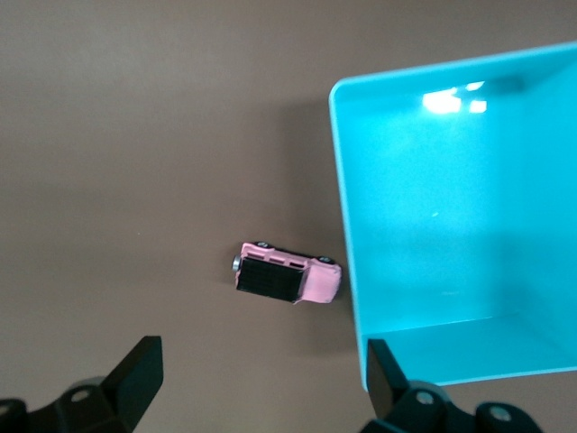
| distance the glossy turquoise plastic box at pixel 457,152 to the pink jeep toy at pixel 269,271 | 26.4cm |
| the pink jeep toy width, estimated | 5.7cm |
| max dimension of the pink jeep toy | 12.9cm |
